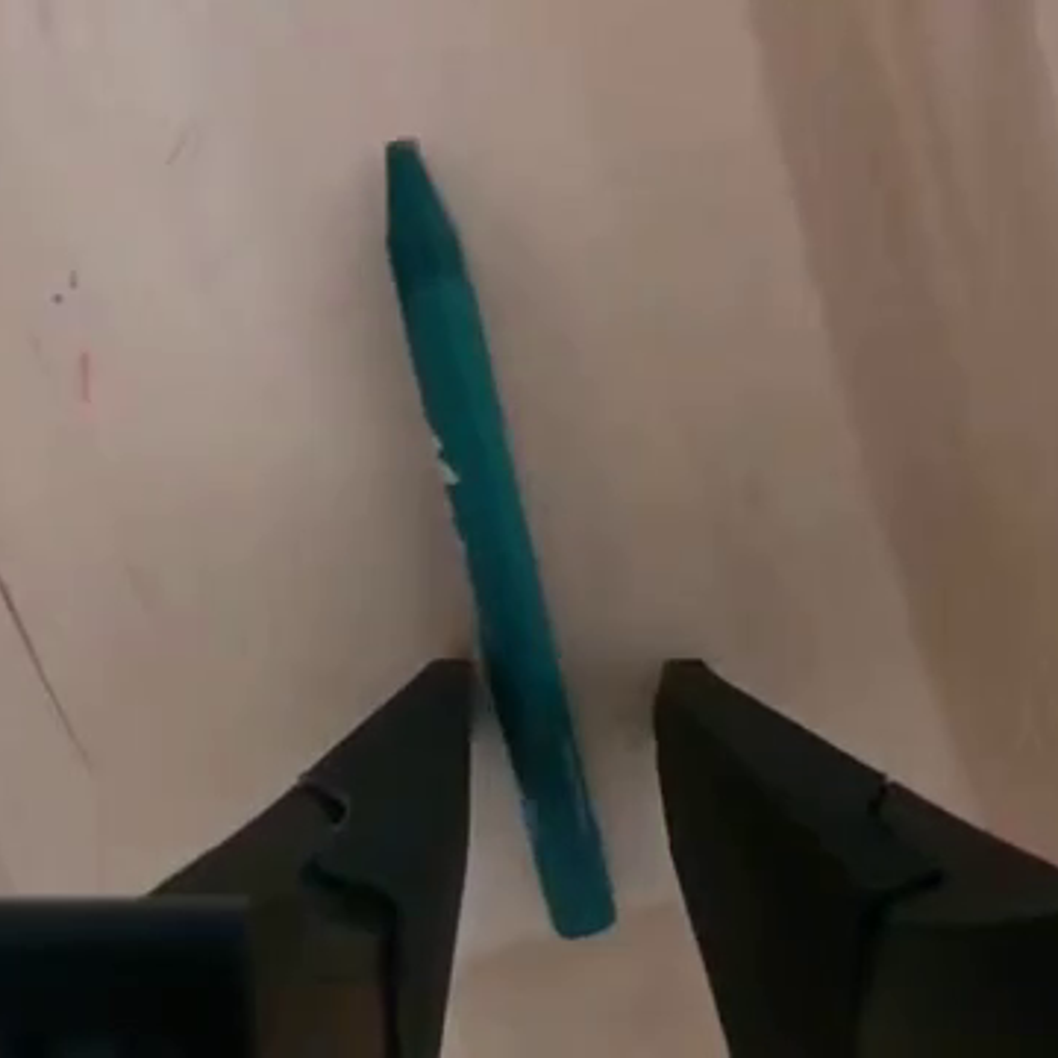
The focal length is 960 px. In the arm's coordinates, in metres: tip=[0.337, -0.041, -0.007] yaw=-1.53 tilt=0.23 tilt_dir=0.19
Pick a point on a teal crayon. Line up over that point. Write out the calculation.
Teal crayon: pixel (486, 530)
Where the gripper would land: (574, 694)
Offset right in the picture ≈ -0.010 m
Offset up in the picture ≈ 0.019 m
Picture right, in the arm's axes = (cos(yaw), sin(yaw)) = (cos(-1.53), sin(-1.53)) = (0.041, -0.999)
Picture up, in the arm's axes = (-sin(yaw), cos(yaw)) = (0.999, 0.041)
Move = offset right * picture right + offset up * picture up = -0.010 * (0.041, -0.999) + 0.019 * (0.999, 0.041) = (0.019, 0.011) m
Goal = tip + move = (0.337, -0.041) + (0.019, 0.011) = (0.356, -0.030) m
Distance to move = sqrt(0.019^2 + 0.011^2) = 0.022 m
Lined up already (within 0.02 m)? 0.022 >= 0.02, so no
